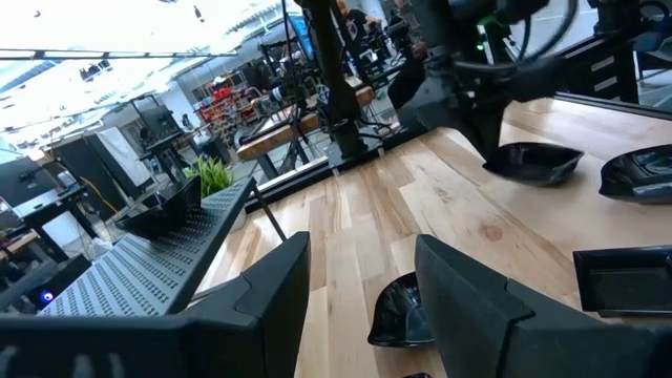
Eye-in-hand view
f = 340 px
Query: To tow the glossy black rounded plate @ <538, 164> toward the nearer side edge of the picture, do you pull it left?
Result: no
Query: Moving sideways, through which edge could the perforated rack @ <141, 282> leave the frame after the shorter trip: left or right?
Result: left
